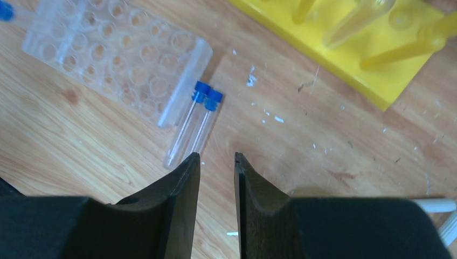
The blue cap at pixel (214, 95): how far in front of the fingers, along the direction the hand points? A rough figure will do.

7 centimetres

